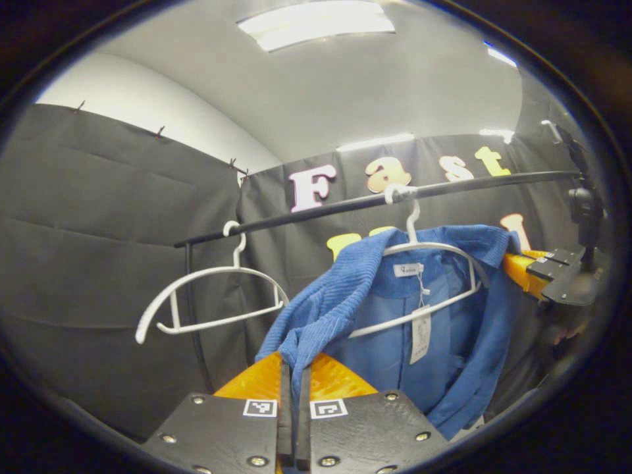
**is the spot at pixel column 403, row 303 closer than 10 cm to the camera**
no

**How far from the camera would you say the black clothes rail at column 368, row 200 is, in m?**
0.293 m from the camera.

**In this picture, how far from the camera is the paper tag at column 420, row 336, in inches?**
Its depth is about 8.3 in.

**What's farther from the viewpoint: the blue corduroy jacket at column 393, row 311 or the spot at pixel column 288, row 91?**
The spot at pixel column 288, row 91 is further.

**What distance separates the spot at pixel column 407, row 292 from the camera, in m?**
About 0.235 m.

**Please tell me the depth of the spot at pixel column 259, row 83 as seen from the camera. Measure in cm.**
It's 158.8 cm away.

